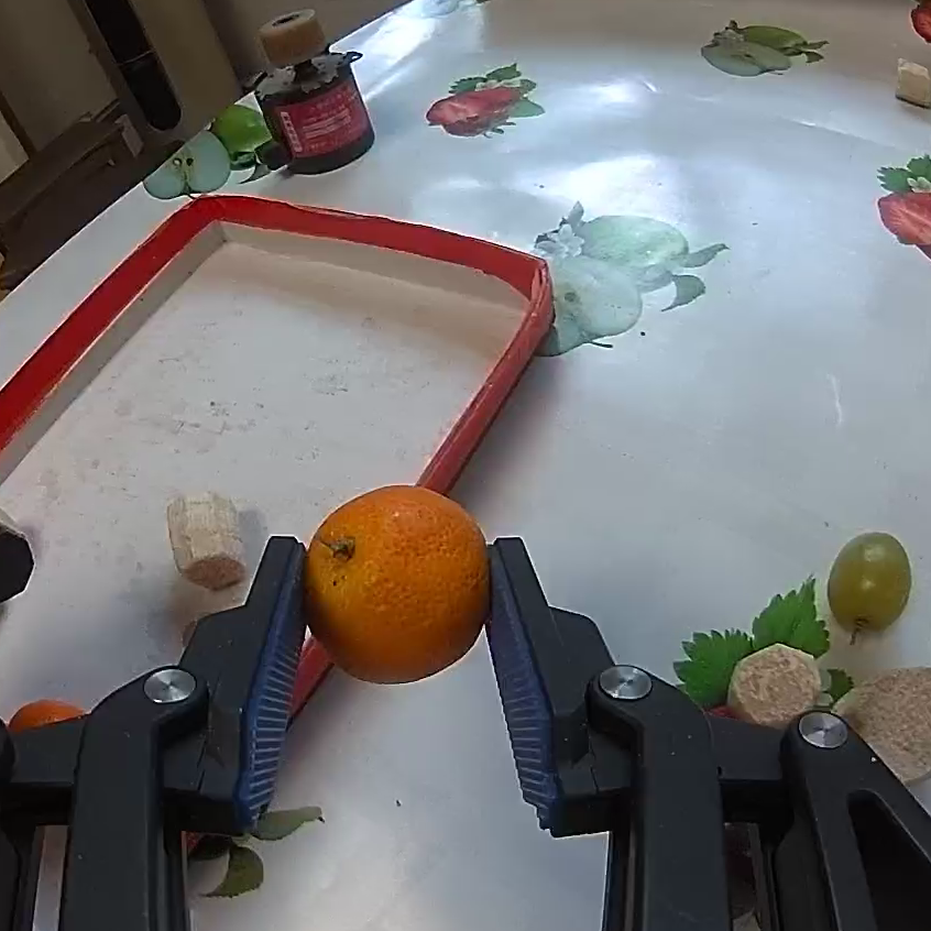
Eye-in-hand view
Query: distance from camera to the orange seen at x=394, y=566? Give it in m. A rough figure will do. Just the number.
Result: 0.11
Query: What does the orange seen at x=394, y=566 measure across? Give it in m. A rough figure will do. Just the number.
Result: 0.03
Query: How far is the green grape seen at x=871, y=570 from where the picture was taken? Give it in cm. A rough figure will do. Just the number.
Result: 14
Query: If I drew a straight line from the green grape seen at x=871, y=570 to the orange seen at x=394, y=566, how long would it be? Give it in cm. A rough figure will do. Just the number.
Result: 13
